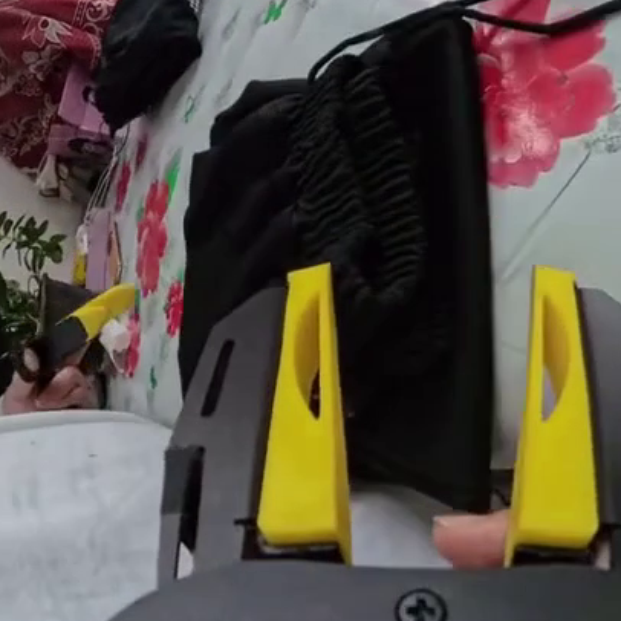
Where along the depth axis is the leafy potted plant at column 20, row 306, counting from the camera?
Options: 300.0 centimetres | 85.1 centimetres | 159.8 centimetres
85.1 centimetres
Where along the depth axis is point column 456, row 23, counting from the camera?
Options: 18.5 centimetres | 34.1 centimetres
18.5 centimetres
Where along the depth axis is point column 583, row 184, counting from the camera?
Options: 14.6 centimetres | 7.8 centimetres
14.6 centimetres
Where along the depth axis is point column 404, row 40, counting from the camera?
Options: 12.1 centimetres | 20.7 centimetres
20.7 centimetres
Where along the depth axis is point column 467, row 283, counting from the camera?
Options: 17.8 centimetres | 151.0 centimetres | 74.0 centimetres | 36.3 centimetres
17.8 centimetres
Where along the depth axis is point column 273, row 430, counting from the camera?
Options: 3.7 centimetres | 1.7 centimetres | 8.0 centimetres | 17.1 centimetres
8.0 centimetres
